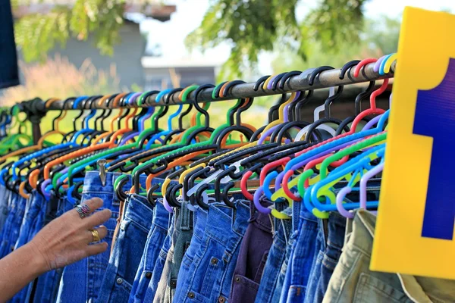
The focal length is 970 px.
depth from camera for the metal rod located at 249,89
129.8 inches
